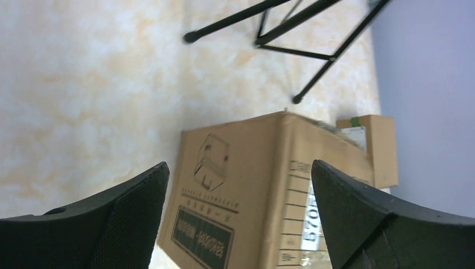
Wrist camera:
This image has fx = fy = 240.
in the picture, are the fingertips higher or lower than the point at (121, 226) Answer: higher
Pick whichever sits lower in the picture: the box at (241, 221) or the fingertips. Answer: the box at (241, 221)
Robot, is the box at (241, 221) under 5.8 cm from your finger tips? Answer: no
